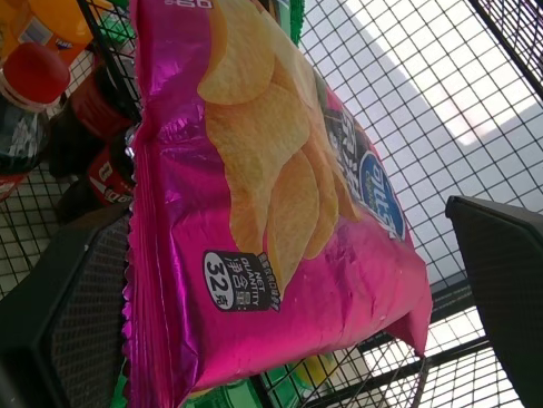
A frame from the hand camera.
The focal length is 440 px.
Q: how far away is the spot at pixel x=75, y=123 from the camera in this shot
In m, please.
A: Approx. 0.338 m.
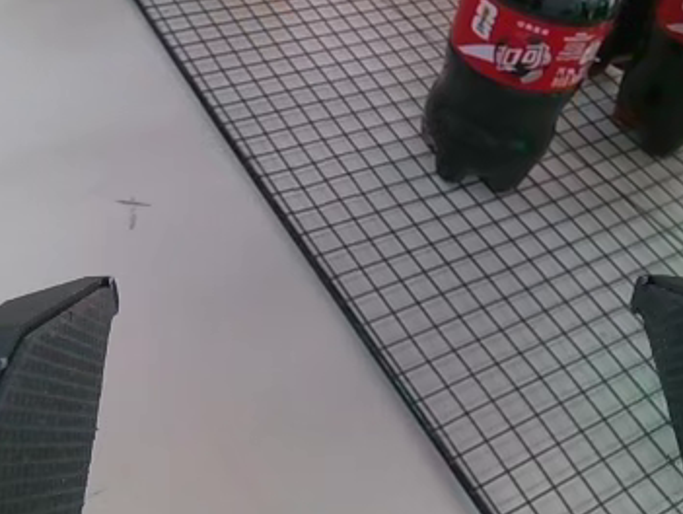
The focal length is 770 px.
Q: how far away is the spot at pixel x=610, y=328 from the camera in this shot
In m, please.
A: Approx. 0.327 m.
